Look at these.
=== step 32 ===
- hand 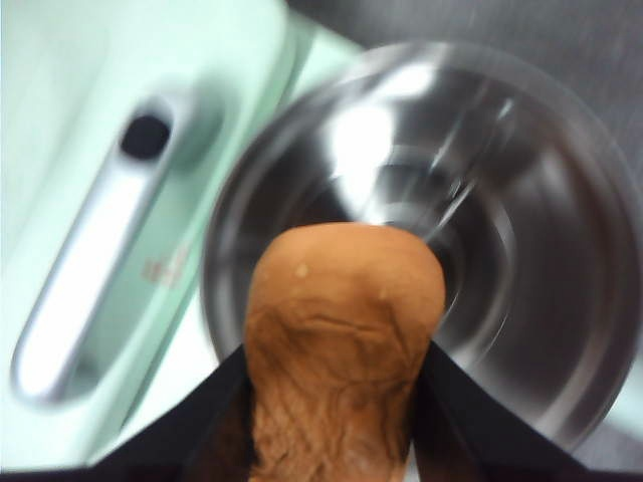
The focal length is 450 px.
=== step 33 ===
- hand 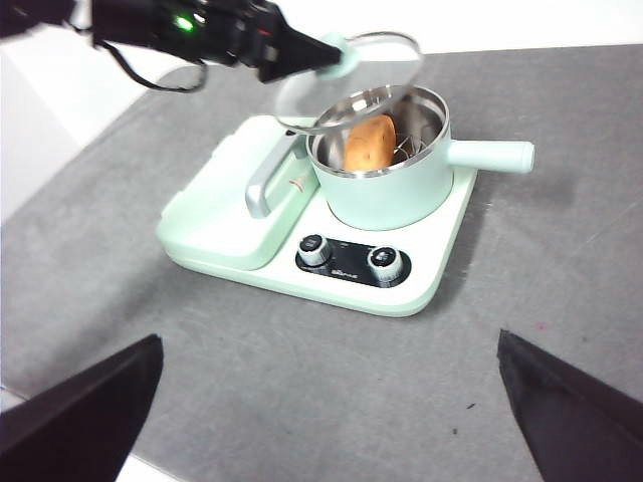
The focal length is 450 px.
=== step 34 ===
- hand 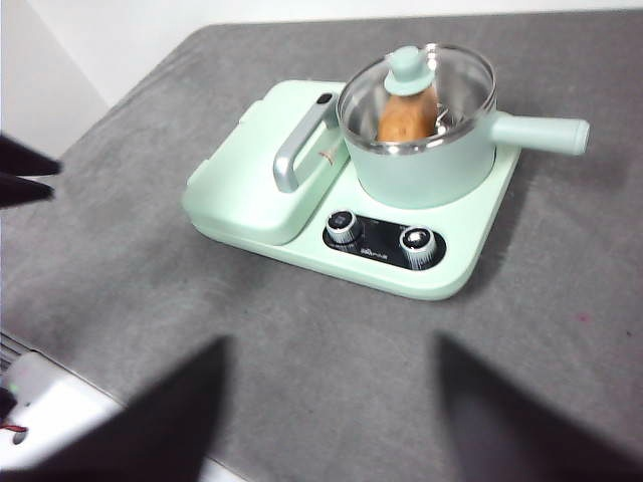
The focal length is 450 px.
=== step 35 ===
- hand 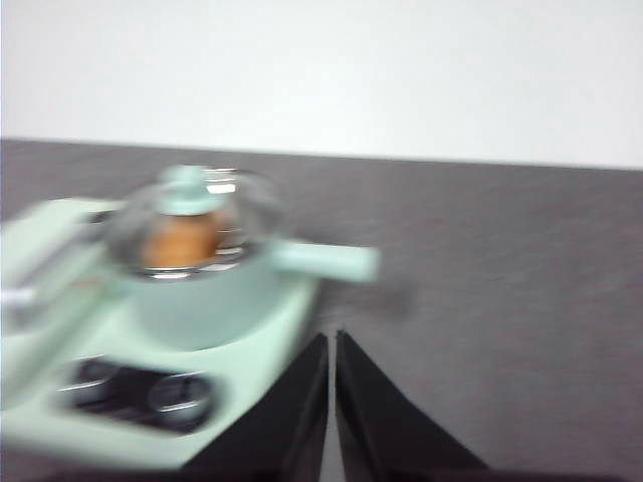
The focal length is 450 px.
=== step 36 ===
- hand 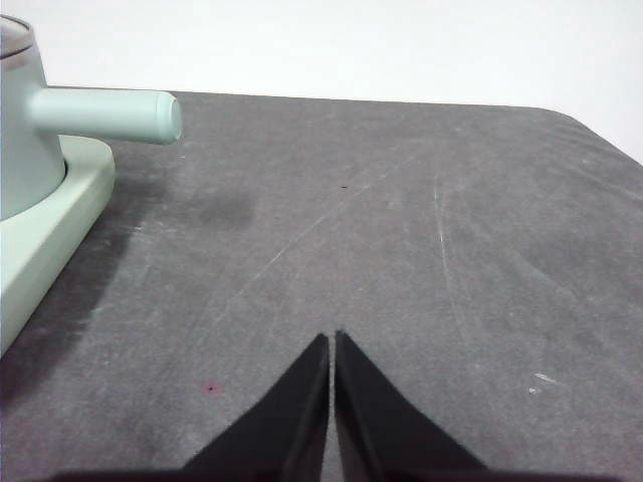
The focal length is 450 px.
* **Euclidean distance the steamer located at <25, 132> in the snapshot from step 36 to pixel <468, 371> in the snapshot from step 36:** 29.8 centimeters
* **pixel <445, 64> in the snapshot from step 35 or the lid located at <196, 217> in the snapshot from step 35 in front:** the lid located at <196, 217> in the snapshot from step 35
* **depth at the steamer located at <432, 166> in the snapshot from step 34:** 43.2 centimeters
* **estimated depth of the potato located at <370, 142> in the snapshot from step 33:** 49.0 centimeters
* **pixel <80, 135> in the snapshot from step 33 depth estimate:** 151.0 centimeters
